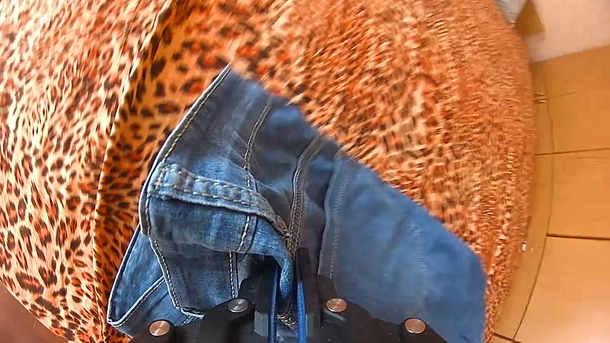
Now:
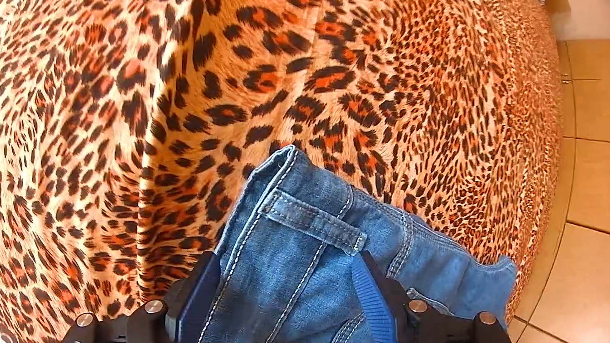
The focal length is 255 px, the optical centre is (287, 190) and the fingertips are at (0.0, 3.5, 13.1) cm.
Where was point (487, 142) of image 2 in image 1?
[415, 141]
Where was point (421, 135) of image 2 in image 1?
[328, 130]
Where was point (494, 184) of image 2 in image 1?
[430, 182]
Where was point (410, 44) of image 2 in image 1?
[323, 59]
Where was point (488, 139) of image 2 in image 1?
[416, 138]
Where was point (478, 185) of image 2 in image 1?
[407, 179]
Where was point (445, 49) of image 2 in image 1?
[362, 62]
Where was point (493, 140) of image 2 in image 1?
[422, 140]
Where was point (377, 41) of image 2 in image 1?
[289, 58]
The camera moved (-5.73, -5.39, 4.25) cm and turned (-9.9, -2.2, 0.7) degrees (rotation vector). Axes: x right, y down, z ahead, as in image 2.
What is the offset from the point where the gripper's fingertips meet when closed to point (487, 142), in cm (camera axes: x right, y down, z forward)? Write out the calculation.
Match in image 1: (415, 141)
Lens distortion: too large to triangulate
Depth by eye: about 21.3 cm
Right of the camera: about 22.1 cm
Down from the camera: about -5.2 cm
Offset = (right, down, depth) - fingertips = (22.1, -5.2, 21.3) - (0.0, 3.5, 13.1) = (22.1, -8.7, 8.2) cm
If I closed now, would that point be between the fingertips? no
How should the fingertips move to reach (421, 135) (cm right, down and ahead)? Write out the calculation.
Match in image 1: (328, 130)
Lens distortion: too large to triangulate
Depth by eye: about 17.8 cm
Right of the camera: about 10.6 cm
Down from the camera: about -4.3 cm
Offset = (right, down, depth) - fingertips = (10.6, -4.3, 17.8) - (0.0, 3.5, 13.1) = (10.6, -7.8, 4.7) cm
If I closed now, would that point be between the fingertips? no
